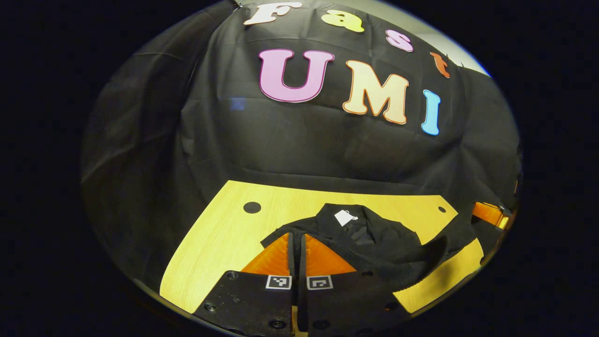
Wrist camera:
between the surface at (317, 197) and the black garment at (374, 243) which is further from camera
The surface at (317, 197).
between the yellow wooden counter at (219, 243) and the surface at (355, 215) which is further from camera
The surface at (355, 215).
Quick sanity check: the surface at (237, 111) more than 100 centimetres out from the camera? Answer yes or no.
No.
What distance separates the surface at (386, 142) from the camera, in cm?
58.5 centimetres.
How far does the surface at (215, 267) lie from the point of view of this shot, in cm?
19.4 centimetres.
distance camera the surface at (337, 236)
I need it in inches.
12.1 inches.
